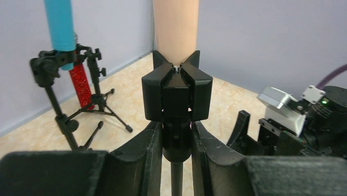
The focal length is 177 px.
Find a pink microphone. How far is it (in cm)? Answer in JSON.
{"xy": [175, 28], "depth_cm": 12.5}
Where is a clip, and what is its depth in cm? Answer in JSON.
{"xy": [176, 92], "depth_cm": 9.9}
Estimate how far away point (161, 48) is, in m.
0.137
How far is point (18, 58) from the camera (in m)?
0.434
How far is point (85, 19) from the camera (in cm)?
54.3
